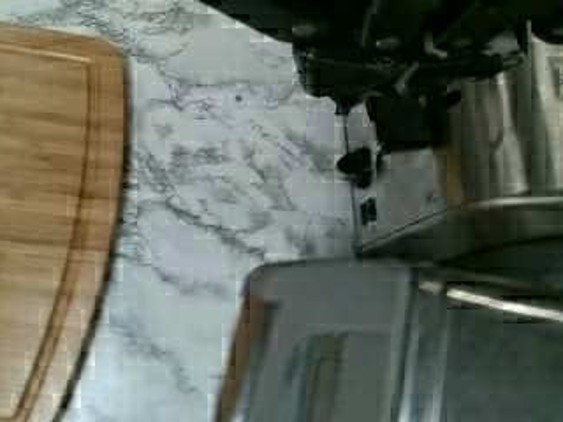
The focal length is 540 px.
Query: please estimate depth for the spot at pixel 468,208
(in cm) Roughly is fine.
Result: 27 cm
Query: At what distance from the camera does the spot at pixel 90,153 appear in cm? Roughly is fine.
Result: 39 cm
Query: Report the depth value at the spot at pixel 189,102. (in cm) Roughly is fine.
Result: 43 cm
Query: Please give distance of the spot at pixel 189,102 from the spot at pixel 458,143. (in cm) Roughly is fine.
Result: 23 cm
